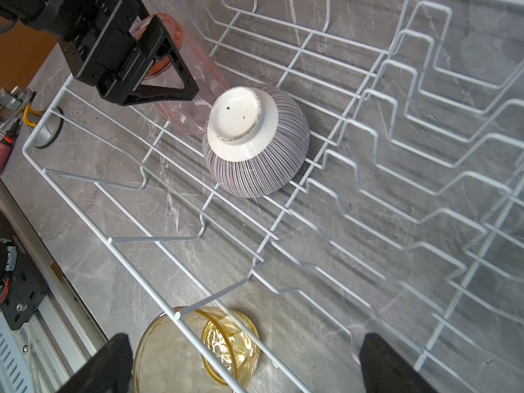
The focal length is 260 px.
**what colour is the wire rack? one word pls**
White

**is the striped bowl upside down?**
Yes, its base is facing up.

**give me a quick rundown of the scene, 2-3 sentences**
A wire dish rack sits on a grey marbled surface, with an upside-down striped bowl resting in it. Another robot gripper at the top left is by a clear pinkish cup next to the bowl. A see-through amber glass dish or cup is under the near edge of the rack, and some metal framing and other gear show along the left side.

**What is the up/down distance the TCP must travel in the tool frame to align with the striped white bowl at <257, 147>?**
1.8 cm up

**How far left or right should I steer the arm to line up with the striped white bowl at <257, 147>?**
1.0 cm to the right

